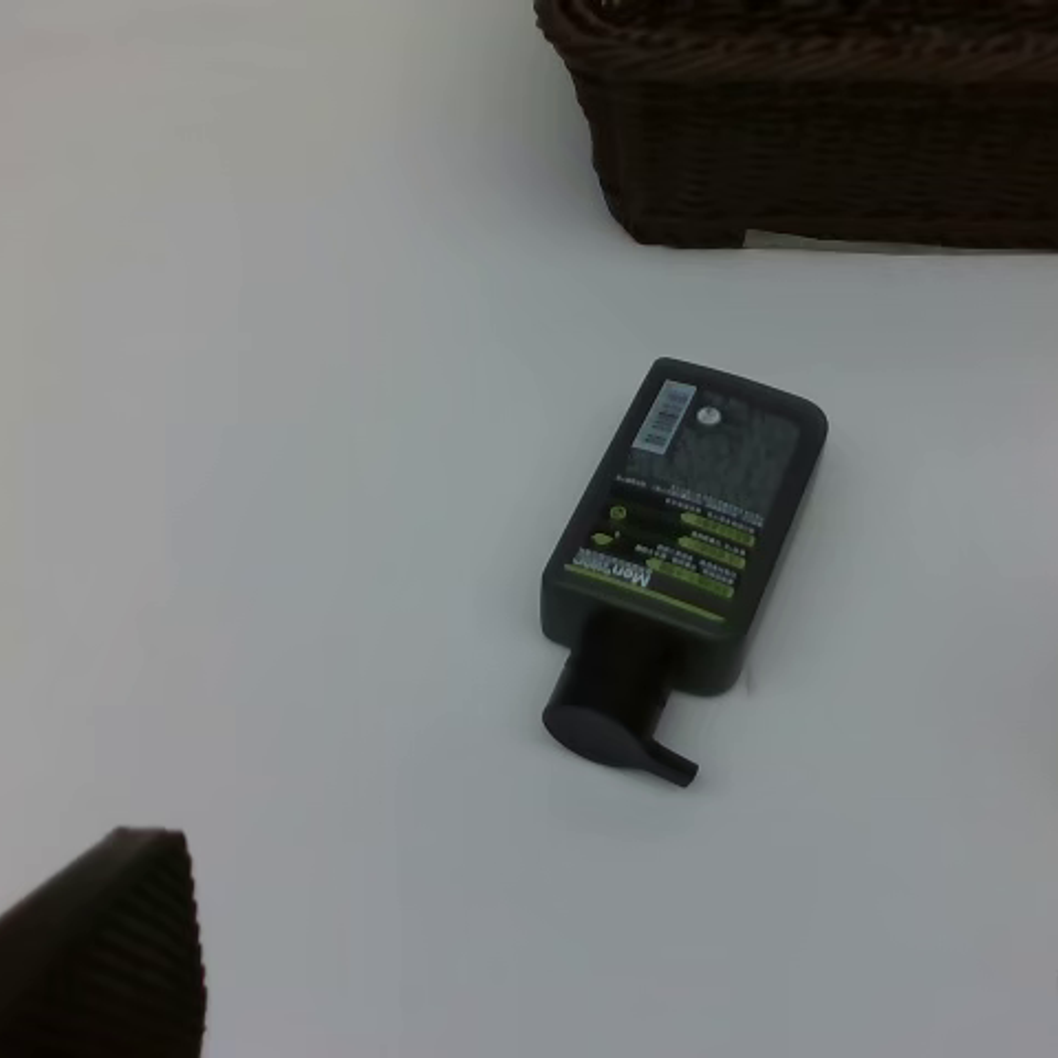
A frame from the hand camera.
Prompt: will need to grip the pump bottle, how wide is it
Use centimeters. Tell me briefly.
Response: roughly 6.5 cm

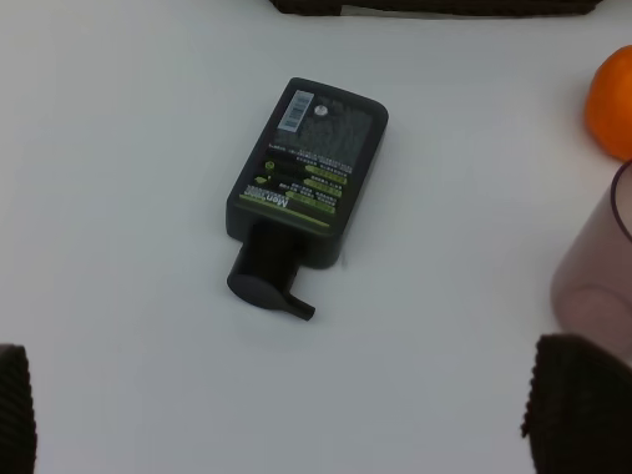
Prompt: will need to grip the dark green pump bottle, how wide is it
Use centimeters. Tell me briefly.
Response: roughly 6.4 cm

